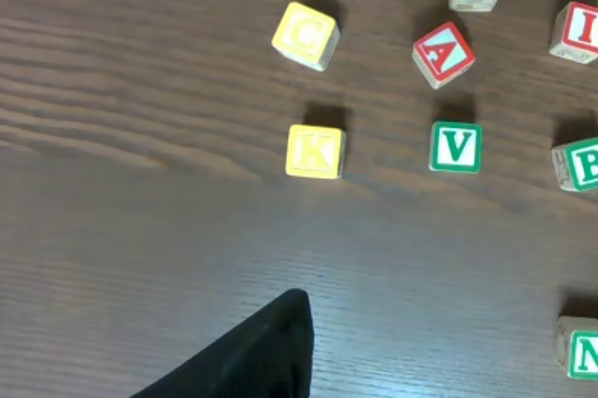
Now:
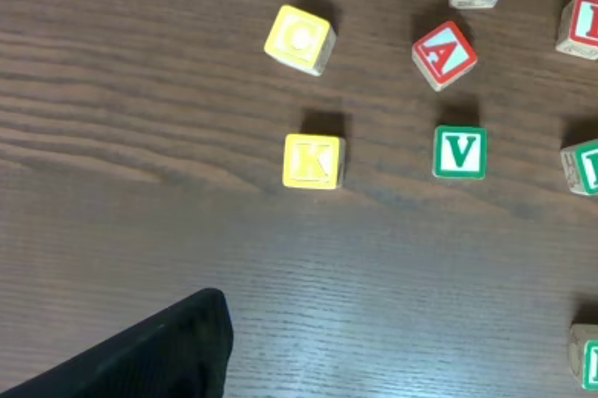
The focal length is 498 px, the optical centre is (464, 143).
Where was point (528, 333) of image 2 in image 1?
[517, 323]
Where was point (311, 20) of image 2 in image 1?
[318, 17]
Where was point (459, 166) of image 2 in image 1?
[455, 160]
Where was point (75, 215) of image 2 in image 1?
[81, 199]
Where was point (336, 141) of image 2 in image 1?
[338, 132]
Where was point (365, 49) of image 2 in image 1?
[367, 47]
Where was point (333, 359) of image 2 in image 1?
[327, 344]
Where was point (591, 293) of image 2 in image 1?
[578, 287]
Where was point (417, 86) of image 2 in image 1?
[416, 83]
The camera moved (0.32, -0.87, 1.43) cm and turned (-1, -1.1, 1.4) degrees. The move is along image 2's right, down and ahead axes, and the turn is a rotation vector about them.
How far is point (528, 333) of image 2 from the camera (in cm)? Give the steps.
Same point in image 1: (517, 323)
Lens distortion: small
Without the rotation = (517, 323) rotated by (1, 1.1, -1.4) degrees = (531, 312)
Parallax in y = 312 - 333 = -21 px
Pixels from centre = 312 - 143 = 169 px
Depth = (focal length × move down - pixels from centre × move ahead) / parallax = (498 × (-0.87) - 169 × 1.43) / (-21) = (-433.26 - 241.67) / (-21) = -674.93 / (-21) = 32.1 cm
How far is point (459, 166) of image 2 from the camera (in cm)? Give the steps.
Same point in image 1: (455, 160)
Lens distortion: small
Without the rotation = (455, 160) rotated by (1, 1.1, -1.4) degrees = (465, 151)
Parallax in y = 151 - 166 = -15 px
Pixels from centre = 151 - 143 = 8 px
Depth = (focal length × move down - pixels from centre × move ahead) / parallax = (498 × (-0.87) - 8 × 1.43) / (-15) = (-433.26 - 11.44) / (-15) = -444.7 / (-15) = 29.6 cm
